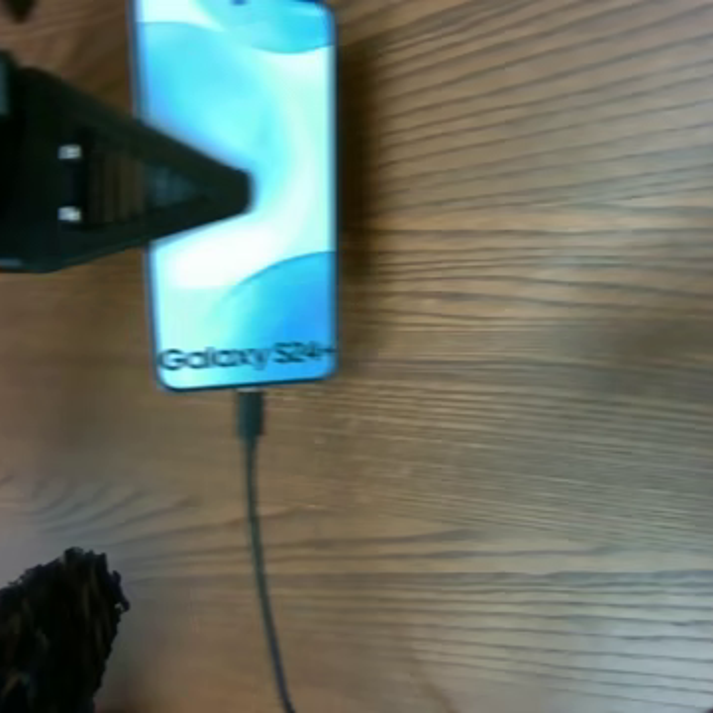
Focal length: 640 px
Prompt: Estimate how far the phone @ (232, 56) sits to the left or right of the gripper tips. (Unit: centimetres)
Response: left: 7.9 cm

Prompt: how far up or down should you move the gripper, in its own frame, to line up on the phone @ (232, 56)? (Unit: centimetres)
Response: up: 7.3 cm

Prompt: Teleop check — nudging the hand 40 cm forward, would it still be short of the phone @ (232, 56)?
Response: nope

